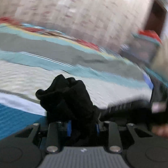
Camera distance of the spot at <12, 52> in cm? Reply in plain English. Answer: Around 50.6 centimetres.
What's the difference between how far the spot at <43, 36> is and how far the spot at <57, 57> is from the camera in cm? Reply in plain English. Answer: Approximately 12.4 centimetres.
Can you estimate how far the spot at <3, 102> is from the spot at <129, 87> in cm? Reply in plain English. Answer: It's about 77.8 centimetres.
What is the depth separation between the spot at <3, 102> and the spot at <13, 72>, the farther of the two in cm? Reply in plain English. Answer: The spot at <13, 72> is farther by 17.5 centimetres.
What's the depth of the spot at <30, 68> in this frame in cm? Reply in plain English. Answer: Approximately 50.7 centimetres.
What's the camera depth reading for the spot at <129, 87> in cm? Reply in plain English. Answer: About 75.2 centimetres.
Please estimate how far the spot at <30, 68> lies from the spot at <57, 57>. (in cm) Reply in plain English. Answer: Just about 19.6 centimetres.
